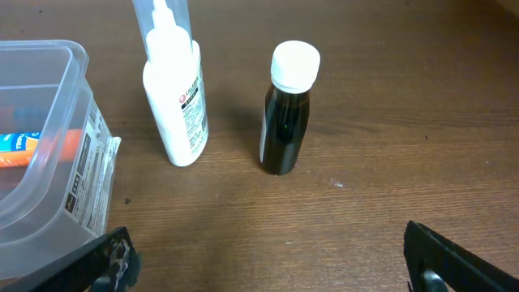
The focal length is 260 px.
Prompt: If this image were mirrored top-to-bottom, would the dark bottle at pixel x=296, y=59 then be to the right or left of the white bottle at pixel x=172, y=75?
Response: right

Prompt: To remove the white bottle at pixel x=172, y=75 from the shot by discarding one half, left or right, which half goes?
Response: left

